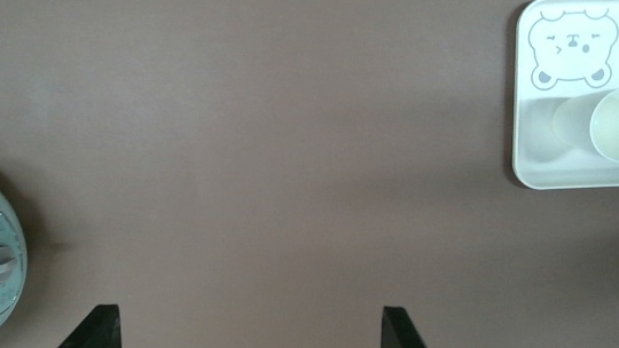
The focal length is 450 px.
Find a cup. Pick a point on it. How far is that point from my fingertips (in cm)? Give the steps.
Where the fingertips would meet: pixel (250, 330), depth ≈ 16.4 cm
Cup: pixel (600, 123), depth ≈ 44.1 cm
Forward = object depth − fingertip depth = 44.1 − 16.4 = 27.7 cm
Right of the fingertips ≈ 33.2 cm
Down from the fingertips ≈ -10.2 cm
Distance = √(forward² + right² + down²) = √(27.7² + 33.2² + (-10.2)²) = 44.4 cm
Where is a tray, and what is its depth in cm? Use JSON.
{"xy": [579, 42], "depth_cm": 51.0}
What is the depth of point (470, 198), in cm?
54.0
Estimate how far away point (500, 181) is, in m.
0.536
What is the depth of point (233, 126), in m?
0.531
